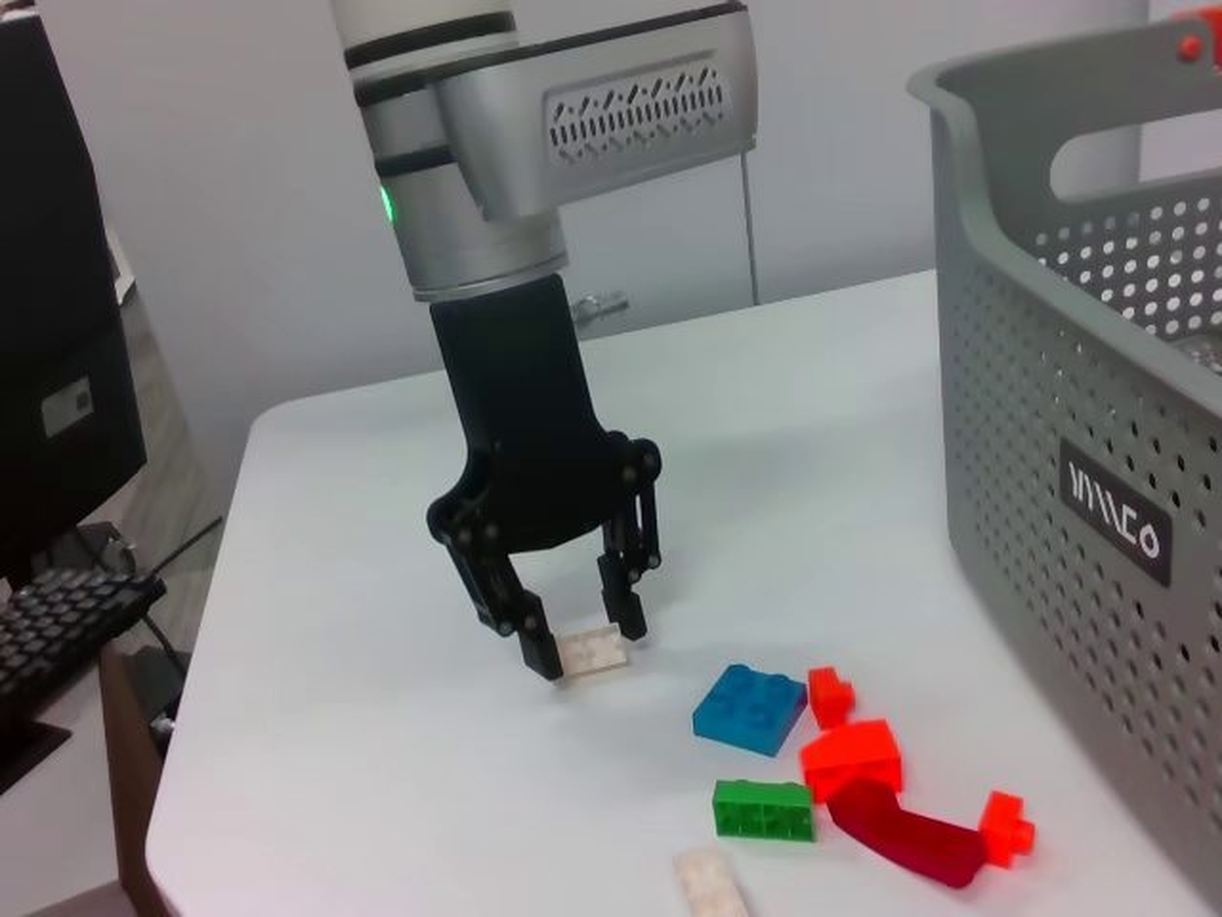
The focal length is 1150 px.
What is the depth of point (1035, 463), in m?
0.369
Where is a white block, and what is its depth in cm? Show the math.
Pixel: (590, 652)
Opposite edges: (562, 659), (628, 642)
Size in pixels = √((628 − 562)² + (659 − 642)²) = 68 px
Physical size ≈ 2.7 cm
Distance = focal length × physical size ÷ size in pixels = 1150 × 2.7 ÷ 68 = 45.7 cm
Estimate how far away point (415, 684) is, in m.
0.470
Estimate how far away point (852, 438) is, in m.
0.593
